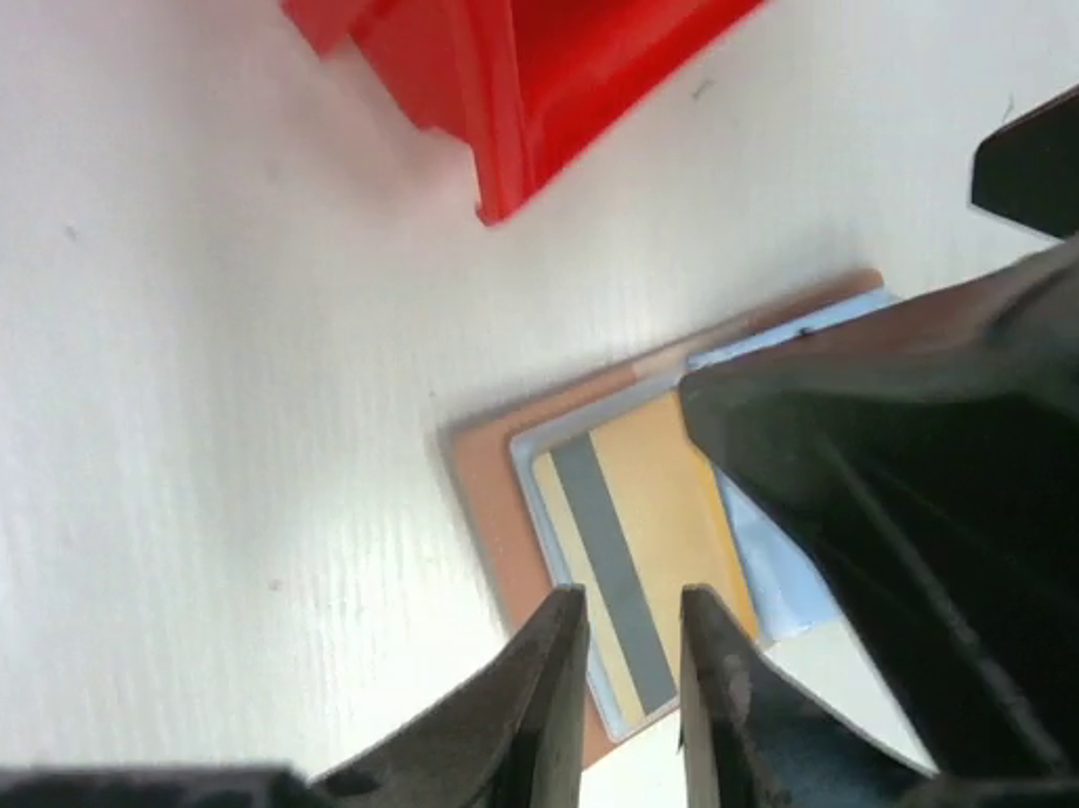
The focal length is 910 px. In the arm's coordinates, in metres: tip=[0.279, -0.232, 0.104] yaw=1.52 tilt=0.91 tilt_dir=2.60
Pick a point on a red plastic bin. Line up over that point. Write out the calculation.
Red plastic bin: at (576, 57)
Spot straight below the gripper: (632, 602)
Offset right in the image ≈ 0.020 m (as if seen from straight overhead; perspective puts the point's pixel left of the landing spot)
Offset up in the image ≈ 0.106 m
Image right, in the arm's axes = (cos(yaw), sin(yaw)) = (cos(1.52), sin(1.52)) = (0.051, 0.999)
Image up, in the arm's axes = (-sin(yaw), cos(yaw)) = (-0.999, 0.051)
Move = offset right * image right + offset up * image up = 0.020 * (0.051, 0.999) + 0.106 * (-0.999, 0.051) = (-0.105, 0.025) m
Goal = tip + move = (0.279, -0.232) + (-0.105, 0.025) = (0.174, -0.207) m
Distance to move = sqrt((-0.105)^2 + 0.025^2) = 0.108 m
Lined up already (within 0.02 m)? 0.108 >= 0.02, so no
